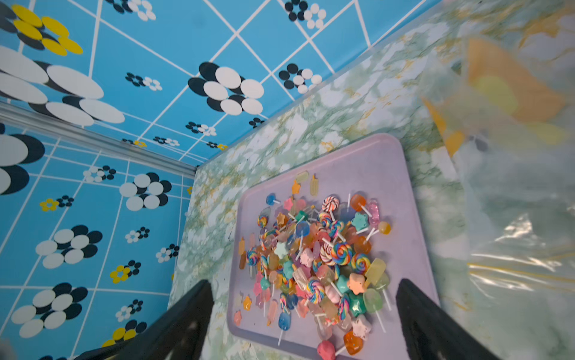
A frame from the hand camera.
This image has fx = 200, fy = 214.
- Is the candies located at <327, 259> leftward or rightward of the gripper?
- Relative to the gripper, the candies located at <327, 259> is on the right.
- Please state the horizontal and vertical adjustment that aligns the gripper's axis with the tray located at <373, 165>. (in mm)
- Aligning the claw with the tray located at <373, 165> in the tool frame takes 106 mm right and 28 mm down.
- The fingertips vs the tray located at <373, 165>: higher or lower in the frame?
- In the frame, the fingertips appear lower than the tray located at <373, 165>.
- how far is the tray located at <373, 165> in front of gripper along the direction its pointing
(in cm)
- The axial distance from the jaws to the tray located at <373, 165> is 20.3 cm.
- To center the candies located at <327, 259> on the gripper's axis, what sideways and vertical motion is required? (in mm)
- Aligning the claw with the candies located at <327, 259> in the gripper frame takes 36 mm right and 119 mm down.
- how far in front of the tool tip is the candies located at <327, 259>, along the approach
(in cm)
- Along the tool axis, the candies located at <327, 259> sits beyond the tool tip by 12.7 cm.
